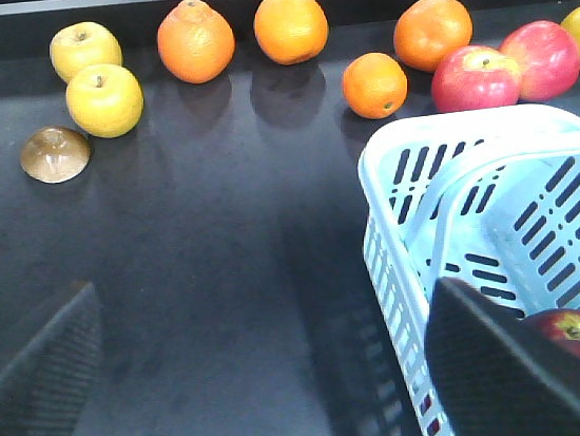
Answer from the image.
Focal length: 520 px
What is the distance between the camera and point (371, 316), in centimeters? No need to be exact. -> 49 centimeters.
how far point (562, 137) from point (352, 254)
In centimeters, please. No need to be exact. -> 26 centimeters.
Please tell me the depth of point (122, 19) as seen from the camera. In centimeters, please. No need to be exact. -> 65 centimeters.
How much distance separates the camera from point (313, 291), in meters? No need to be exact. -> 0.50 meters.
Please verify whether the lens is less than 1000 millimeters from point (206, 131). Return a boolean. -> True
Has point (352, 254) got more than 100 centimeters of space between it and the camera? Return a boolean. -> False
